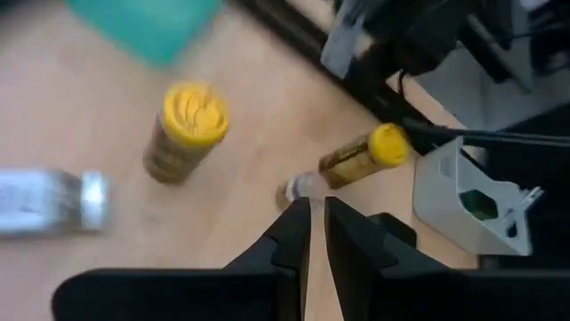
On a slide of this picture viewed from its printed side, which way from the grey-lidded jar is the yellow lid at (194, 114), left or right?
right
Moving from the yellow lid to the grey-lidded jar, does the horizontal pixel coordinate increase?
no
